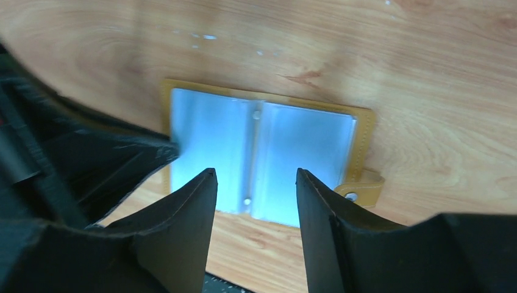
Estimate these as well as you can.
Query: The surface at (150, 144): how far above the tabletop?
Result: about 39 mm
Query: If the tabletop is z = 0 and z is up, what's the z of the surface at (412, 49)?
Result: about 0 mm
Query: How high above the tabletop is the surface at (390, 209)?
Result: about 0 mm
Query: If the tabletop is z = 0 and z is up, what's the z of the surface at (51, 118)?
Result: about 97 mm
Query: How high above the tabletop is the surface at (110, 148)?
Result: about 65 mm
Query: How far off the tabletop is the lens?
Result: about 185 mm
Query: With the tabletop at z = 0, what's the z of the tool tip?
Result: about 56 mm
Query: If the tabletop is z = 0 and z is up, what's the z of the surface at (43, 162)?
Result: about 104 mm
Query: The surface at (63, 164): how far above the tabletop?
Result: about 89 mm
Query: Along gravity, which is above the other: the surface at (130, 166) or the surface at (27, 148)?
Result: the surface at (27, 148)
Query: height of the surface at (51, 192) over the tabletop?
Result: about 101 mm
